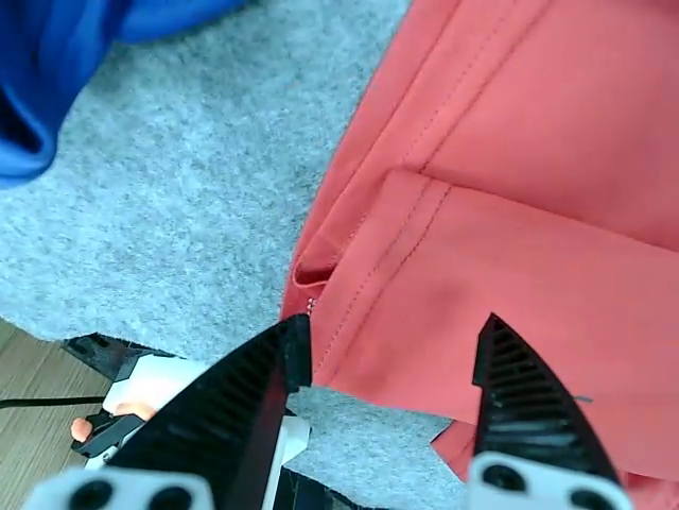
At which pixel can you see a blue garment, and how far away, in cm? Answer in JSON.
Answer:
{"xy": [64, 64], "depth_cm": 11.6}

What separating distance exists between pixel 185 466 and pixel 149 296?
0.15 m

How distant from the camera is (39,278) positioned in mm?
216

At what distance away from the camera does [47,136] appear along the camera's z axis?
11.2cm

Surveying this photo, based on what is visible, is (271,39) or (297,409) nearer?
(271,39)

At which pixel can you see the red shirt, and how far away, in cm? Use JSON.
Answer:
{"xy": [530, 191], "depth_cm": 15.1}

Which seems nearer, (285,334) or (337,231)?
(285,334)

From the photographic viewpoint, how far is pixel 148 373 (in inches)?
10.12

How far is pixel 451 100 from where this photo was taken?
13.3 cm

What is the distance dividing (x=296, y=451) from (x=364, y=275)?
5.75 inches

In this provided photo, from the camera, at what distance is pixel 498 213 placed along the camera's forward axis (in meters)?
0.15

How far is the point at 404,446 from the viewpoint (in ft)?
0.95

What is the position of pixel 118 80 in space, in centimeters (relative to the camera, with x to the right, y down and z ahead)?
(-6.2, -5.1, 14.5)

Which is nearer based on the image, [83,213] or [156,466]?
[156,466]

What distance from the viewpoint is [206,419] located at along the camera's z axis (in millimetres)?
91

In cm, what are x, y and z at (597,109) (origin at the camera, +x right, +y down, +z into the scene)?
(7.3, -3.8, 13.1)

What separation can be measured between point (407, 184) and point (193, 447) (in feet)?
0.32

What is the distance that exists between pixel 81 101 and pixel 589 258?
168 millimetres

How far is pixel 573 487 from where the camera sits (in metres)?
0.07
